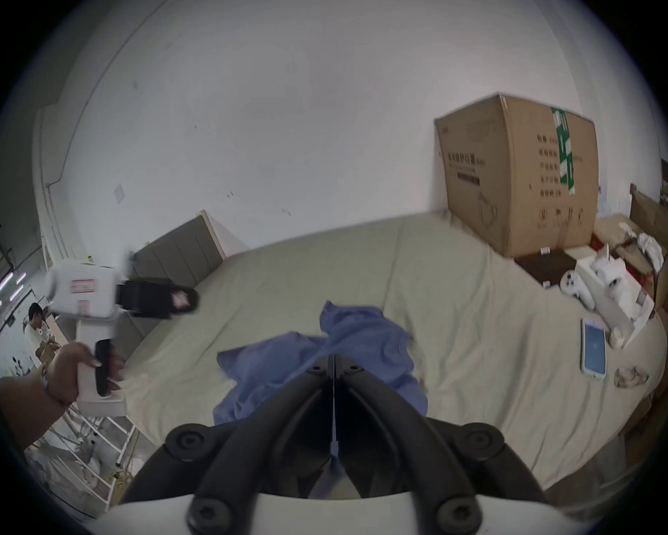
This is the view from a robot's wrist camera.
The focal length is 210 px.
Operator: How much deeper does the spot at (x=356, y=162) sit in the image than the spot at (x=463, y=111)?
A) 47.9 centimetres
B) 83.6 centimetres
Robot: A
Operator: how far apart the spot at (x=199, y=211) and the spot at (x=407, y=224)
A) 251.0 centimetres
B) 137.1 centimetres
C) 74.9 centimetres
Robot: B
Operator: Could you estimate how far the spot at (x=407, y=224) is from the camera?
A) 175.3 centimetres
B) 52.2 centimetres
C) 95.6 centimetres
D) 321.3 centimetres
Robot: C
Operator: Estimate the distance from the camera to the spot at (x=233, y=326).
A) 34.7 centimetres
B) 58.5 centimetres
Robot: B
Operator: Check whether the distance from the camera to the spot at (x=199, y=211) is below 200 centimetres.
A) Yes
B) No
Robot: A
